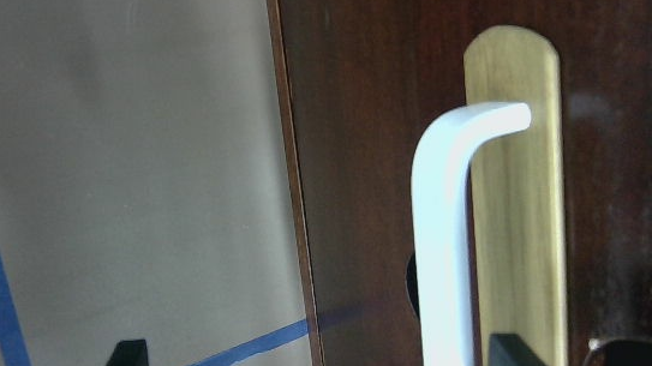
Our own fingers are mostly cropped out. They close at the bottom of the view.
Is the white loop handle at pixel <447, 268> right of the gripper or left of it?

Right.

